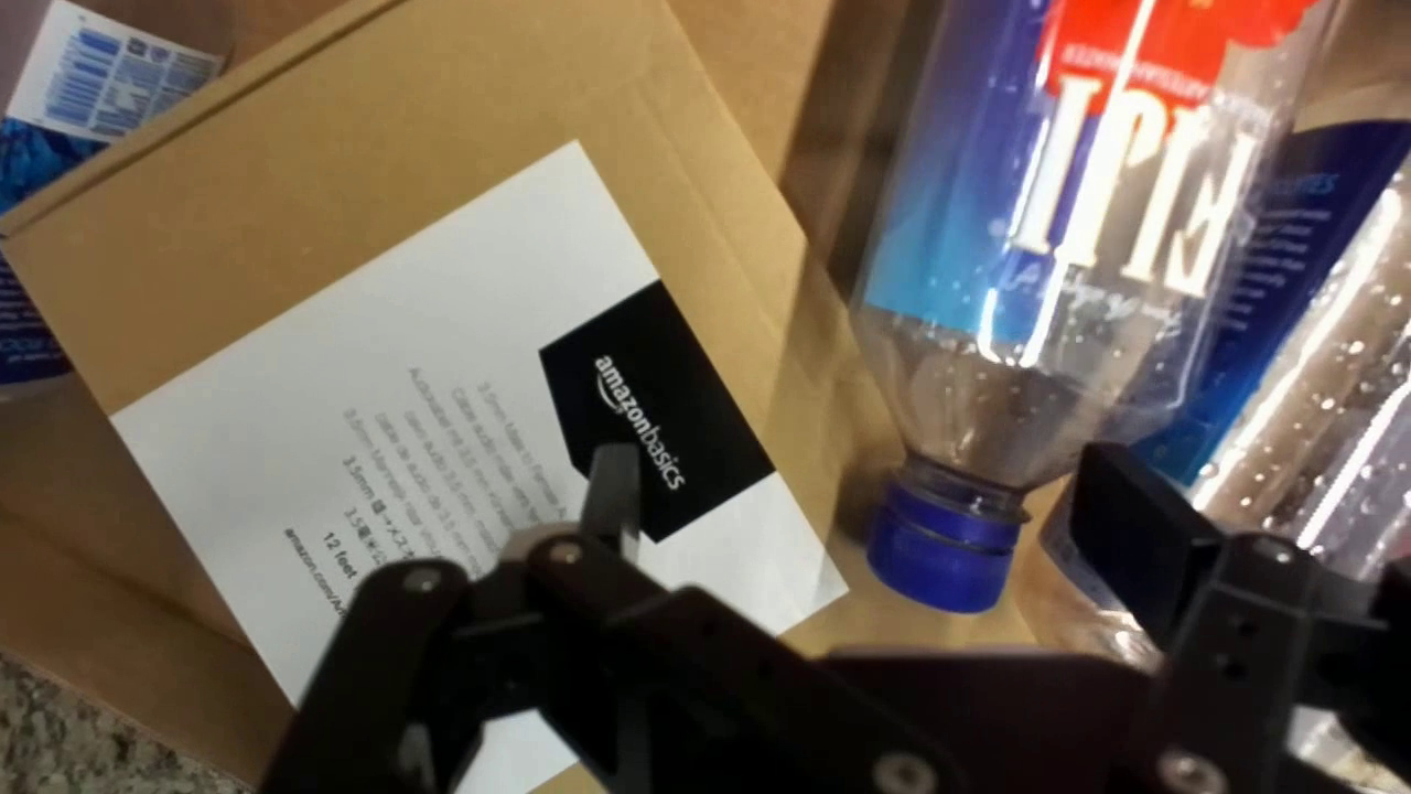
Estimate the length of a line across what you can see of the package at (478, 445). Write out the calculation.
Actual size ≈ 17.0 cm
Edges: (225, 597), (803, 252)
Size in pixels = √((803 - 225)² + (597 - 252)²) = 673 px
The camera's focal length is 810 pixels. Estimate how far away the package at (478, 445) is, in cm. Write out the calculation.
Distance = focal length × actual size / size in pixels = 810 × 17.0 / 673 = 20.5 cm
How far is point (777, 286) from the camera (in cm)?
20.8
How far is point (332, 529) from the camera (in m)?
0.204
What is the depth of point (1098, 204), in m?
0.157
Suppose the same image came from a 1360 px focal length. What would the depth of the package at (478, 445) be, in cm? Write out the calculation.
Distance = focal length × actual size / size in pixels = 1360 × 17.0 / 673 = 34.4 cm
